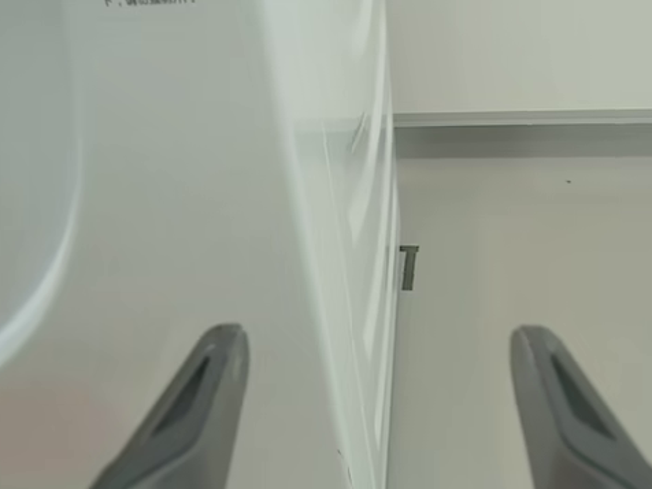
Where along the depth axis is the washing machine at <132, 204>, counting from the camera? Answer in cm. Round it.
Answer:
Close to 24 centimetres.
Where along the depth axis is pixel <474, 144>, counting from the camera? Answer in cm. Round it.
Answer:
Close to 93 centimetres.
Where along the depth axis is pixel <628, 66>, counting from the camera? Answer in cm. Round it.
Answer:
Close to 79 centimetres.
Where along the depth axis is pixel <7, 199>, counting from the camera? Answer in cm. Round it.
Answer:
Close to 27 centimetres.
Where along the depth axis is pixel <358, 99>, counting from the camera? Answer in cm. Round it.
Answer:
Close to 39 centimetres.
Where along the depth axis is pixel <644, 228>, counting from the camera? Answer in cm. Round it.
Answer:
Close to 75 centimetres.
